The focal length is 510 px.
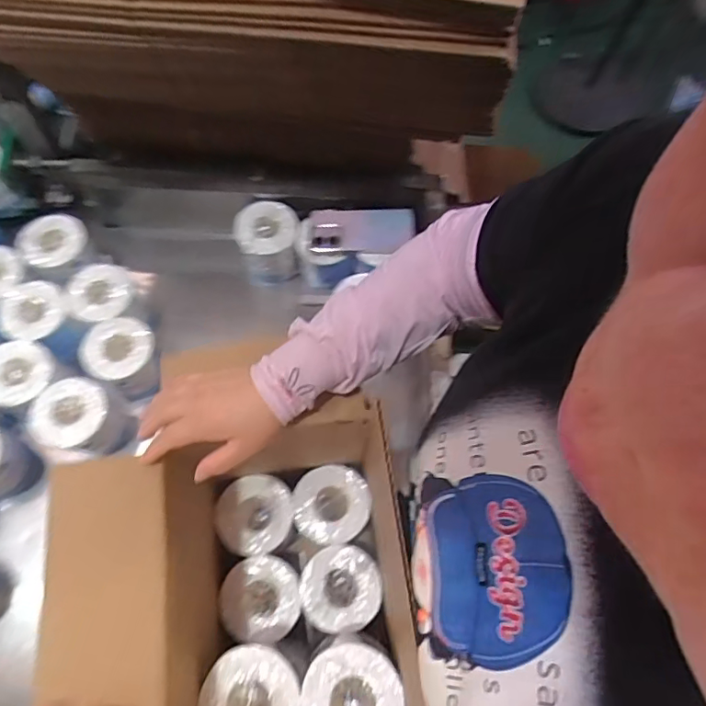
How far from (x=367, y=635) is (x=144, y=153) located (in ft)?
2.92

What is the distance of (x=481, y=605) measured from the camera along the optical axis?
284mm

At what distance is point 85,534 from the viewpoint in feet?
1.45

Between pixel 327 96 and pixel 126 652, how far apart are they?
657 millimetres

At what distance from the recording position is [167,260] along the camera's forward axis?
106.4 centimetres

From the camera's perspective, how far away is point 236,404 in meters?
0.45

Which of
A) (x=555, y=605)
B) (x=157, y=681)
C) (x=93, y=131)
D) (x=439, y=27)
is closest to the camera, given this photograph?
(x=555, y=605)

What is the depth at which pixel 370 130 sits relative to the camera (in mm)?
740

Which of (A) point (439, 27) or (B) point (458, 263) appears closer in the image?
(B) point (458, 263)

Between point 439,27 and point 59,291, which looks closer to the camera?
point 439,27

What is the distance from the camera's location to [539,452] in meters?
0.28

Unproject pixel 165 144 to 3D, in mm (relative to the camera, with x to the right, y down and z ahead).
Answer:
(-344, -380, 914)

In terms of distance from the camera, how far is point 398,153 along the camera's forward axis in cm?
81.8

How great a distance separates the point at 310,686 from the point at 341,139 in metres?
0.71

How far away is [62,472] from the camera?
1.472 ft

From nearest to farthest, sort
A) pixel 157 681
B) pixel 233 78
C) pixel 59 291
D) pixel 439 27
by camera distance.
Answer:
pixel 157 681
pixel 439 27
pixel 233 78
pixel 59 291

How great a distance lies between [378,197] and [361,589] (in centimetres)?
61.2

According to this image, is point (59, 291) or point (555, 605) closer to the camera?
point (555, 605)

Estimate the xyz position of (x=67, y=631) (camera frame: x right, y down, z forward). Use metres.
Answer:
(-0.240, 0.234, 0.416)

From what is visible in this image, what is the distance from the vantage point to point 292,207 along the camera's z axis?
897 mm

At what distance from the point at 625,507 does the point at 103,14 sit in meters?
0.67

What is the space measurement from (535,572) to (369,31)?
1.814 feet

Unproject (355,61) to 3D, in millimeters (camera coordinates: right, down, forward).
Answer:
(1, -338, 597)
